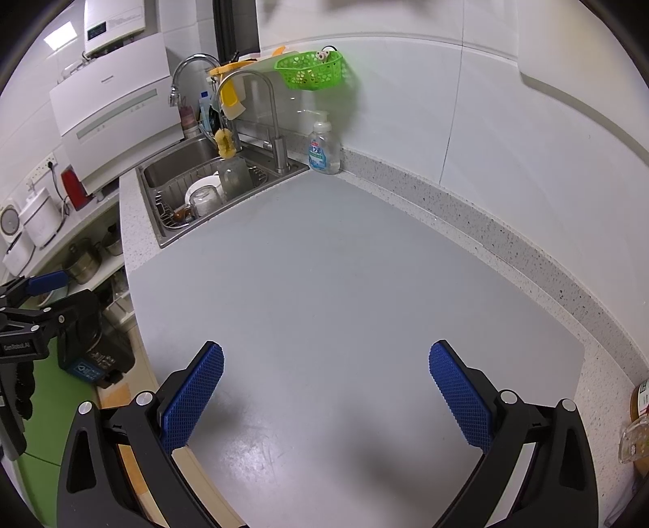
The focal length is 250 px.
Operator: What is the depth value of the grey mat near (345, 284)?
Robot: About 35.0 cm from the camera.
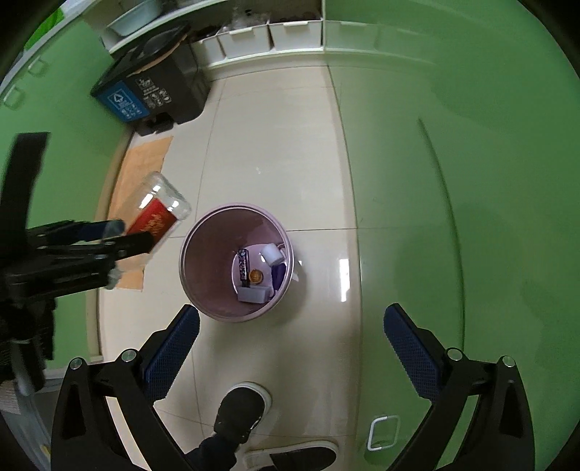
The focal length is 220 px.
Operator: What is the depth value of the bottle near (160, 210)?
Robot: About 16.5 cm from the camera.
